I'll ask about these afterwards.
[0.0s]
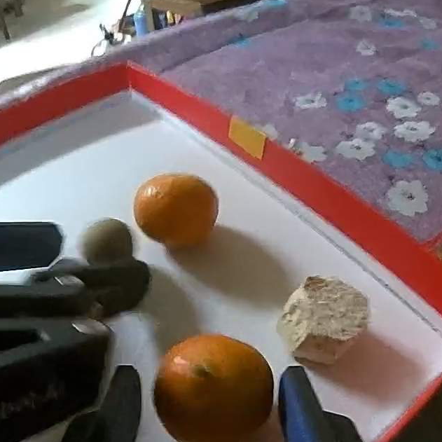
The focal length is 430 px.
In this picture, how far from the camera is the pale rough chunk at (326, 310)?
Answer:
Roughly 135 mm from the viewpoint.
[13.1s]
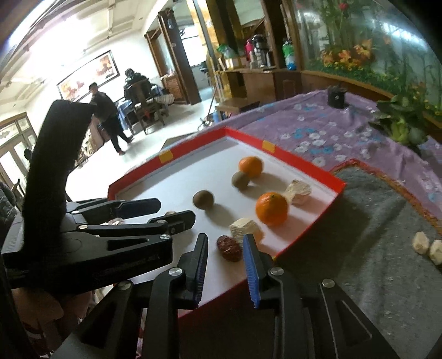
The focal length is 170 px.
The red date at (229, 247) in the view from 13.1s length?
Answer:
Around 29 mm, longest side.
